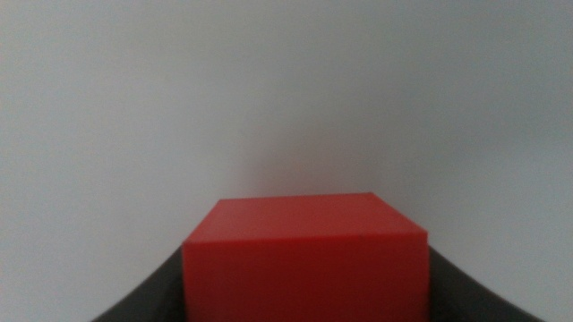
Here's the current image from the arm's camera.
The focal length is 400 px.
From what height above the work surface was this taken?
15.1 cm
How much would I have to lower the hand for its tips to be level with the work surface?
3.6 cm
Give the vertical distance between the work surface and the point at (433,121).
0.0 cm
